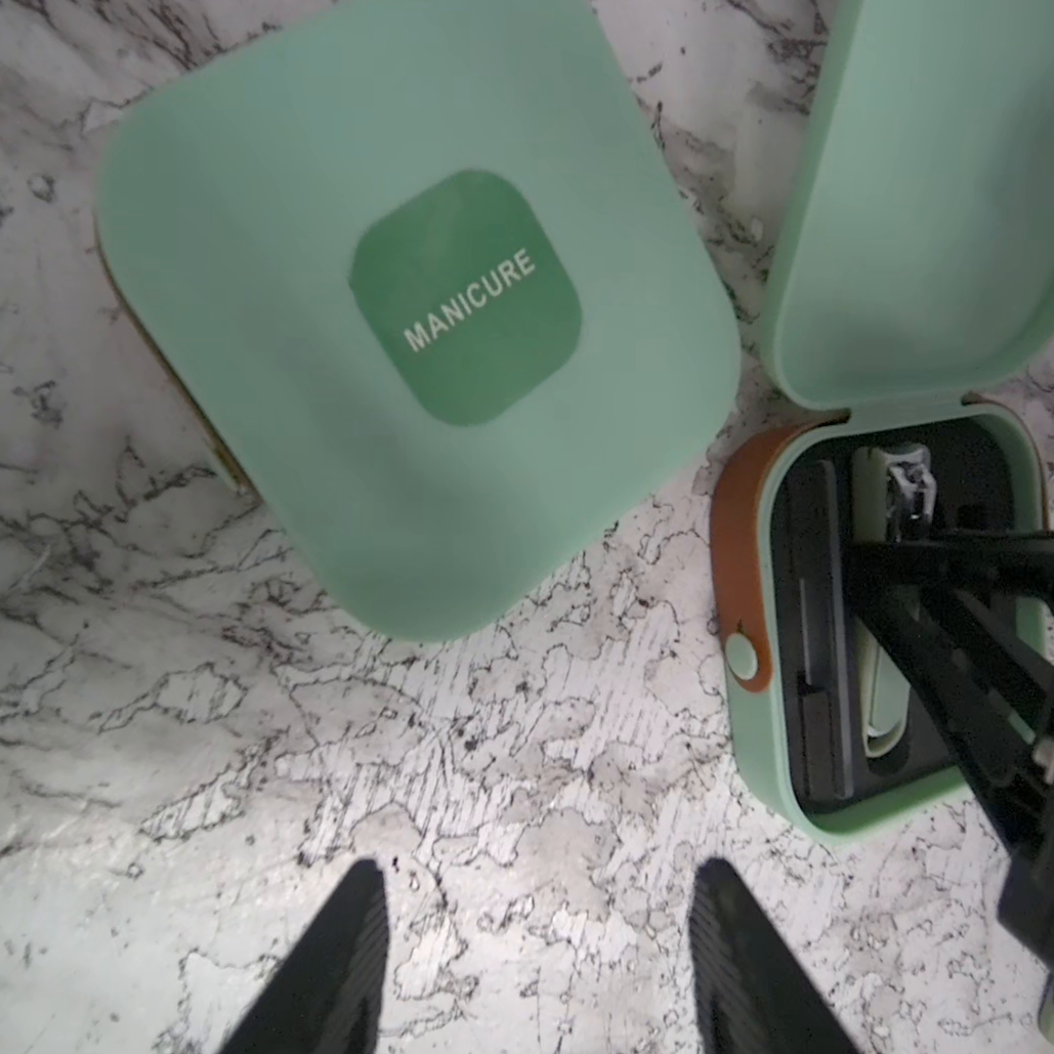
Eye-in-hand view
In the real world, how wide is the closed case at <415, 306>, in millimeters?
101 mm
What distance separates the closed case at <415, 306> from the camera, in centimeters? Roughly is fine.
13 cm
